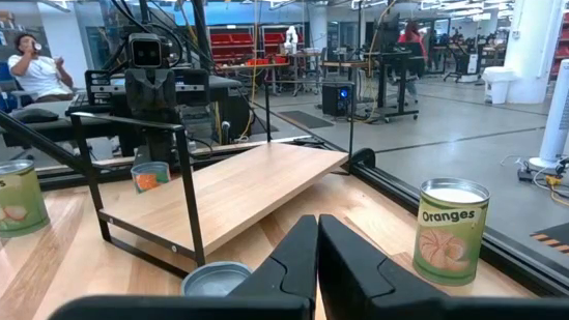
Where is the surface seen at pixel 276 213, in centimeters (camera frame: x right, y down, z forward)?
(-1.2, 7.9, 48.8)

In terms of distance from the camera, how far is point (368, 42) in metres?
4.334

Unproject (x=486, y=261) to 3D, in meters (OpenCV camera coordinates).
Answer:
(0.227, 0.114, 0.370)

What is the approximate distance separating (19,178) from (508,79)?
5.038m

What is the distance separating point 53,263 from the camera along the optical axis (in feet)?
1.270

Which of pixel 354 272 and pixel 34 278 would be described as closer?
pixel 354 272

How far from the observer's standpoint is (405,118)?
424.9cm

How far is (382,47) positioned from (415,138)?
134.3 centimetres

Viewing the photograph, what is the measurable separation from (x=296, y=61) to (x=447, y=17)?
7.062 ft

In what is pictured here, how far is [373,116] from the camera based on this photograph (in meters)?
4.200

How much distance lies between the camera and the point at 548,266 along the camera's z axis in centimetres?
34.2

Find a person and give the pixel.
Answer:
[38,73]

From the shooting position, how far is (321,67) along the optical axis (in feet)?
14.525

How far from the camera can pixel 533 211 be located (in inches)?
82.21

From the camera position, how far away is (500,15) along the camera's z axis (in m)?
4.578

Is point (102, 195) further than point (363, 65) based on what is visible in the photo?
No

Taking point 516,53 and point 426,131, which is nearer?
point 426,131

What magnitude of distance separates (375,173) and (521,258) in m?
0.273
